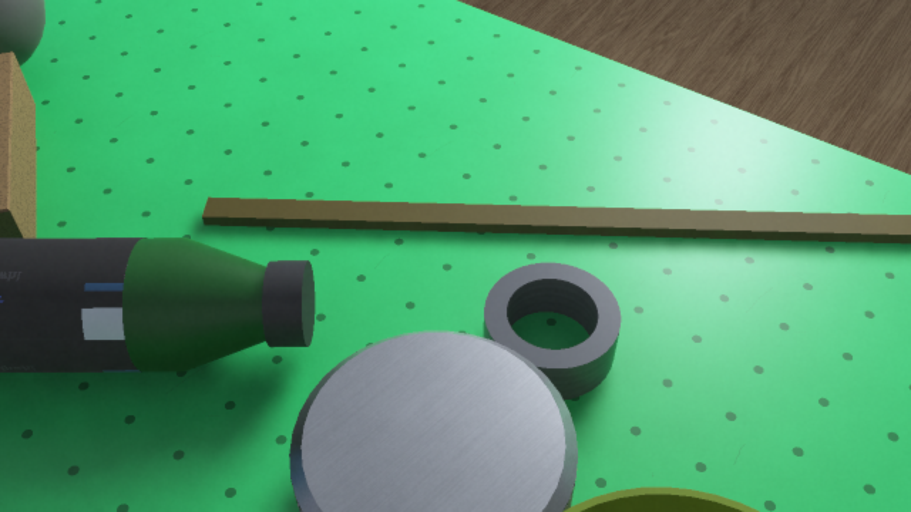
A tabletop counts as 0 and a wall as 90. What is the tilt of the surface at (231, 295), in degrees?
approximately 35 deg
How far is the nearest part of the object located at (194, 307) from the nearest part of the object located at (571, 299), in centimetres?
approximately 6.1 cm
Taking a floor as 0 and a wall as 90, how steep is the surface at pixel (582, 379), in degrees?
approximately 90 deg
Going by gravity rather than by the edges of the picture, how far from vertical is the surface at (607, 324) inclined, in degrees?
approximately 90 deg
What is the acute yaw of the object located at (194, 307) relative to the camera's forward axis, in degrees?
approximately 90 deg
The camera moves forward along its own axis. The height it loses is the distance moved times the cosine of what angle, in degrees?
approximately 43 deg
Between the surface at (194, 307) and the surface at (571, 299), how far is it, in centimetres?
approximately 13.3 cm
